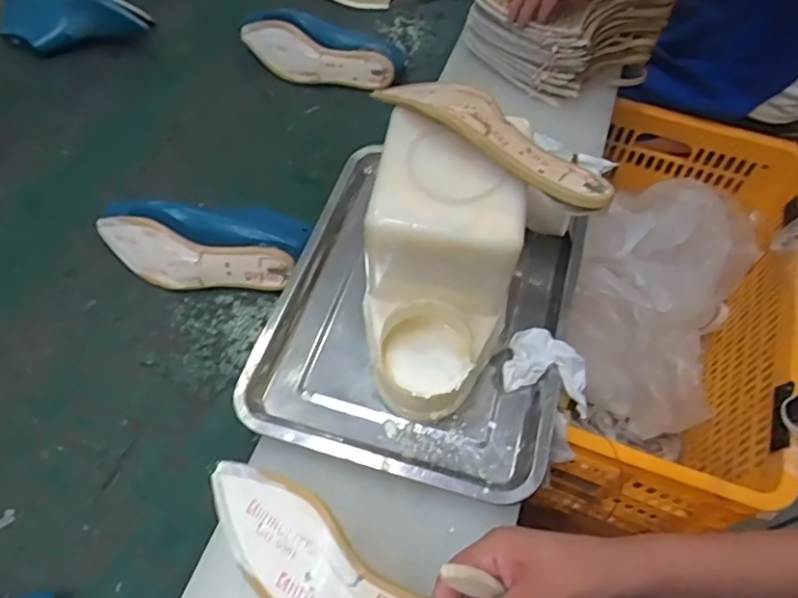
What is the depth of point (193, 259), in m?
0.661
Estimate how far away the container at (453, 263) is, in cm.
53.2
